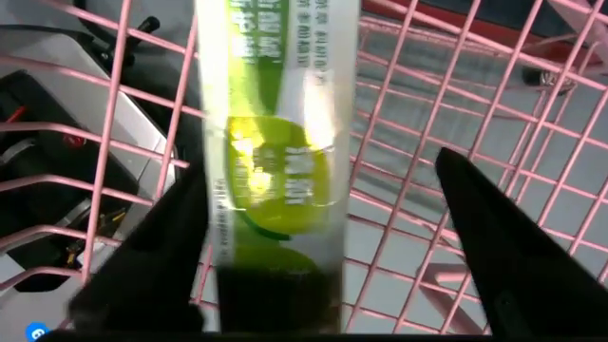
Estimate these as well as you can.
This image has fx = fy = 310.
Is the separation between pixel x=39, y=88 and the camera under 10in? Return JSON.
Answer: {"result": false}
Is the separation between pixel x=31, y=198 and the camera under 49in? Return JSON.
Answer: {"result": true}
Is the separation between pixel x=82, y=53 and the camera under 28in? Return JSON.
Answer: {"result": true}
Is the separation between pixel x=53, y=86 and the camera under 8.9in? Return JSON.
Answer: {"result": false}
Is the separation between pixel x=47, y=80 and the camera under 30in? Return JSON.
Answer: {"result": true}
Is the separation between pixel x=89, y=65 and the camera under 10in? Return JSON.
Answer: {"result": false}
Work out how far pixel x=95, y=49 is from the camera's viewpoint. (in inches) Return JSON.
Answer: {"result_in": 20.1}
